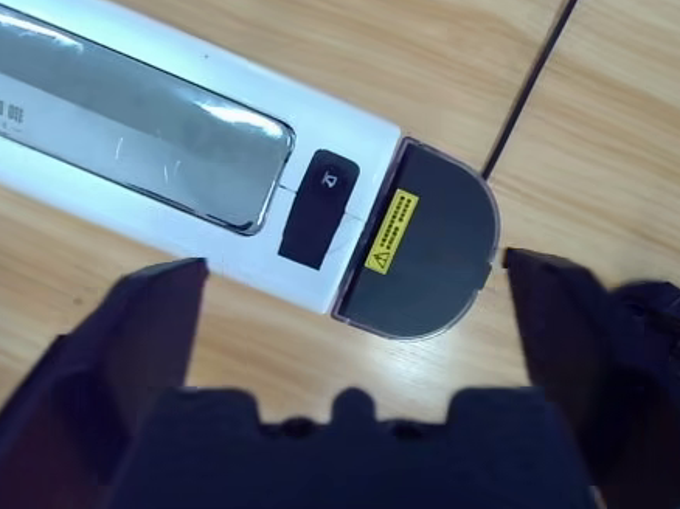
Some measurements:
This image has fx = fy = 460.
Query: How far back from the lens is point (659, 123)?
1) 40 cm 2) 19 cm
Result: 1
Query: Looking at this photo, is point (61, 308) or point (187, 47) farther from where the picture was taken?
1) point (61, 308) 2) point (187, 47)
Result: 1
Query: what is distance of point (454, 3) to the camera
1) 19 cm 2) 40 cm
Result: 2
